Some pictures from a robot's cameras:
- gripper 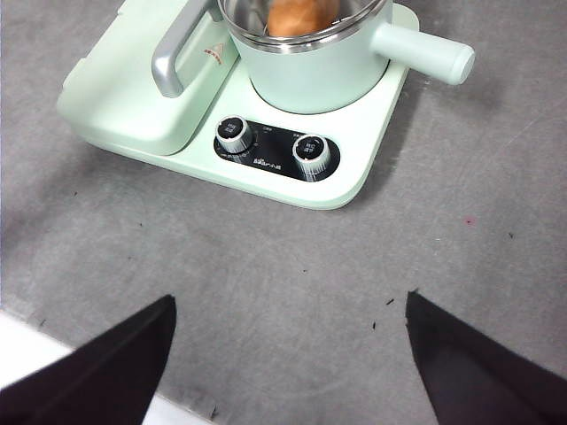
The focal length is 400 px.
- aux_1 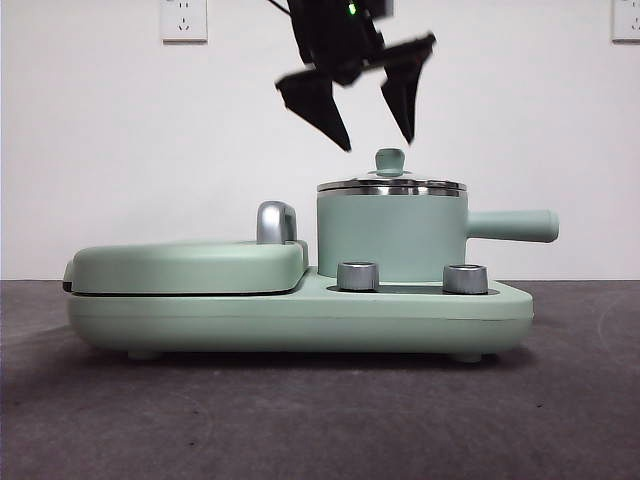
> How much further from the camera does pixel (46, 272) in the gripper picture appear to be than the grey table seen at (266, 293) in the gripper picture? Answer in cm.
approx. 6.4 cm
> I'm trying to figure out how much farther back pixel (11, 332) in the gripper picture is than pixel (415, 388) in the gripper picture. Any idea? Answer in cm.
approx. 10.1 cm
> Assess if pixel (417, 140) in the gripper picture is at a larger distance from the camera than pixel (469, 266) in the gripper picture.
yep
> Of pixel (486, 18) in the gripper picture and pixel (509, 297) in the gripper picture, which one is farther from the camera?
pixel (486, 18) in the gripper picture
